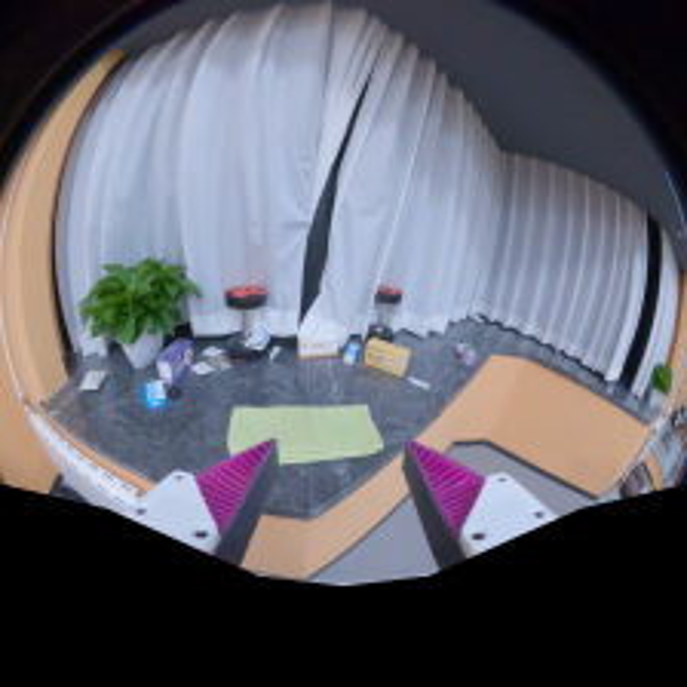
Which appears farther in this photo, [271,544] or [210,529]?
[271,544]

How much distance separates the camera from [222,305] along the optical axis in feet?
3.299

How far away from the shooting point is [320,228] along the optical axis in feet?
3.161

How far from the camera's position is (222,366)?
36.76 inches

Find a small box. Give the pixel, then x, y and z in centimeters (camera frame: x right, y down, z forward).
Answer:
(391, 357), at (18.7, 5.8, 105.5)

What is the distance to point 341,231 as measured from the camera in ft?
3.191

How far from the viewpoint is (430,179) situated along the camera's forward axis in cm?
105.7

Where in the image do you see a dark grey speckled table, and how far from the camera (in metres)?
(185,446), 0.566 metres

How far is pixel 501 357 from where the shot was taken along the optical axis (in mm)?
1568

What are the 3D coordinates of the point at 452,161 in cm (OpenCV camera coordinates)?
(54.8, -91.7, 104.0)

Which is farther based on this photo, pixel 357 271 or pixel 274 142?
pixel 357 271

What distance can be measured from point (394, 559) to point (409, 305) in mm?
1385

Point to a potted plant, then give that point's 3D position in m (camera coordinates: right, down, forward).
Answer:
(139, 302), at (-0.641, -0.127, 0.652)

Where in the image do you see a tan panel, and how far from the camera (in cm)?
[522, 415], 166.2 cm

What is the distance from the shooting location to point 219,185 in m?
0.712

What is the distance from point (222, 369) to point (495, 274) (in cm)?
210.4

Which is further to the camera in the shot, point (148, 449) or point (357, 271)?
point (357, 271)

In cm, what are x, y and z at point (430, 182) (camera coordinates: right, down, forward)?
(41.7, -76.7, 107.2)

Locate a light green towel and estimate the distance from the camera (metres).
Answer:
[305, 437], 0.671 metres

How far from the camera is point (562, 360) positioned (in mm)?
1540

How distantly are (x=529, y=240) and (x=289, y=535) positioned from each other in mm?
2358

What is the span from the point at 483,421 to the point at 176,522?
2183 millimetres
